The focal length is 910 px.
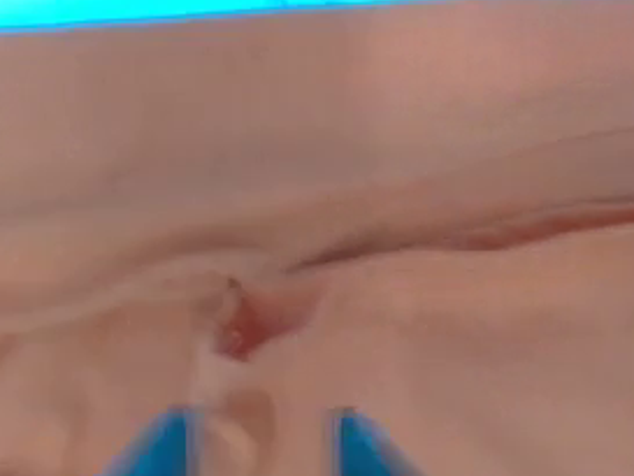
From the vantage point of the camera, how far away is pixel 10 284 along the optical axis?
27.2 centimetres

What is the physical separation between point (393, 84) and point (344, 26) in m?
0.022

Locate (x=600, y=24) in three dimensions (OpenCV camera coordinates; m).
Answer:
(0.079, -0.059, 0.263)

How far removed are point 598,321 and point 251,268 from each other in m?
0.098

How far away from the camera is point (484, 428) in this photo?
0.254 m

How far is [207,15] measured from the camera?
28.0cm

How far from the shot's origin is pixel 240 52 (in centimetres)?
27.6

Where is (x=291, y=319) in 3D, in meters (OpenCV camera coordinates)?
(-0.008, 0.024, 0.263)

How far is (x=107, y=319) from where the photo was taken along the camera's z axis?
276 millimetres

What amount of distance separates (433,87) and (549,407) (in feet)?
0.320

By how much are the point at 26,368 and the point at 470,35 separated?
0.544 feet

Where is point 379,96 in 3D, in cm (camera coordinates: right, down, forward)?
(1.8, -4.1, 27.2)

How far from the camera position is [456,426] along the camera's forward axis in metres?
0.255

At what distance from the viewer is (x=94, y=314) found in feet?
0.905

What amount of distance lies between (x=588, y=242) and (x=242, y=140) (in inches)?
4.10

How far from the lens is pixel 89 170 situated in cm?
27.8

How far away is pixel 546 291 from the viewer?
0.258m

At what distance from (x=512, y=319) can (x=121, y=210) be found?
118 millimetres
